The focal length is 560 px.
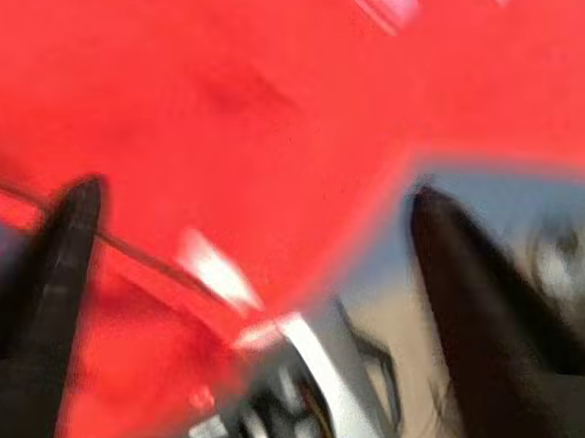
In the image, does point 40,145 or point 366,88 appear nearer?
point 40,145

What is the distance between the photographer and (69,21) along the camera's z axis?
0.17 m

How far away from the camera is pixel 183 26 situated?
0.649ft

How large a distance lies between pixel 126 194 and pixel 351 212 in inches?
4.60

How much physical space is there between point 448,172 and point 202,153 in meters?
0.15

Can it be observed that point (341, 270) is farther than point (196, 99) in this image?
Yes

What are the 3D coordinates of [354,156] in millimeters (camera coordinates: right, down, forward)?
(28, -30, 269)

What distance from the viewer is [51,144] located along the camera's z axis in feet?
0.61

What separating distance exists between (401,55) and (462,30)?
0.04 m

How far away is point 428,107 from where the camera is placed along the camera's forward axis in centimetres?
28.8

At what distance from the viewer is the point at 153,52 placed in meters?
0.19

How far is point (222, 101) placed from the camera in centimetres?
21.7

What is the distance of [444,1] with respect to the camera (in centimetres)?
27.2

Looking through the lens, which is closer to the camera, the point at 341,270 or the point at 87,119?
the point at 87,119

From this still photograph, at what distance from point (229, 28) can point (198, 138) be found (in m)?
0.04

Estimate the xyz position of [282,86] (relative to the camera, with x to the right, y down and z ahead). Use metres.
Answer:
(-0.005, -0.055, 0.231)

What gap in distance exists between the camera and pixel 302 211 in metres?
0.26

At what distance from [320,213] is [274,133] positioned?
0.05 m

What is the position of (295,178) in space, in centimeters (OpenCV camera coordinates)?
(0.0, -1.8, 25.1)

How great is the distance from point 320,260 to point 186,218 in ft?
0.26

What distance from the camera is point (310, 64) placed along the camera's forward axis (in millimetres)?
236
